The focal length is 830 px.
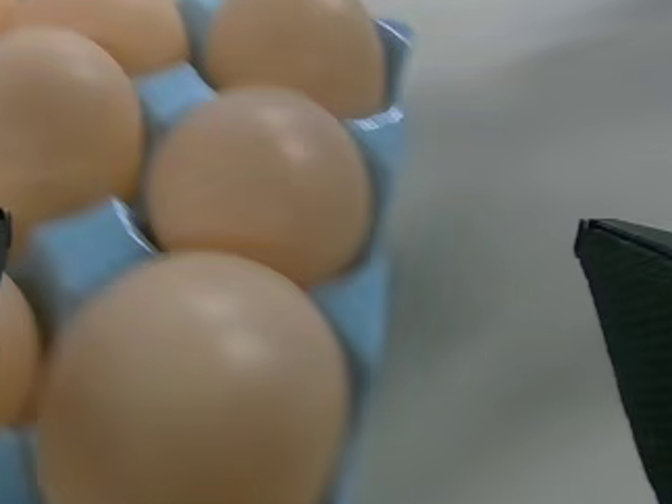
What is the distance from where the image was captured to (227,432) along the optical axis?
100 mm

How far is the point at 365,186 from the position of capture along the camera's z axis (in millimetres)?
152

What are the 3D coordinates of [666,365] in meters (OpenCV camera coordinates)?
(0.033, 0.011, 0.089)

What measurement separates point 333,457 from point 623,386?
38 millimetres

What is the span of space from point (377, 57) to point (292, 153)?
0.054 metres

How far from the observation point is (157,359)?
10.3 cm

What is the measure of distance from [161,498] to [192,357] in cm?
1.7

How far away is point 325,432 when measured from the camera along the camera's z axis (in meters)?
0.111

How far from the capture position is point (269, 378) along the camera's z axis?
0.105 meters

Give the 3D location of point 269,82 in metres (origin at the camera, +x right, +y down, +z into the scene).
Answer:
(-0.014, -0.036, 0.171)

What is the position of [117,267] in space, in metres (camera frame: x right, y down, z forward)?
(-0.037, 0.003, 0.136)

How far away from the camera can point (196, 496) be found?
0.098 m

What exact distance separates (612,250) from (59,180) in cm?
9.2

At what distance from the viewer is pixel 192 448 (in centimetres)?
9.8

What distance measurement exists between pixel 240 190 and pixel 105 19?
0.064 metres

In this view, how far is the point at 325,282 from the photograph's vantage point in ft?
0.472

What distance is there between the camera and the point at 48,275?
0.446 feet

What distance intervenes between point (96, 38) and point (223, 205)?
0.061 m
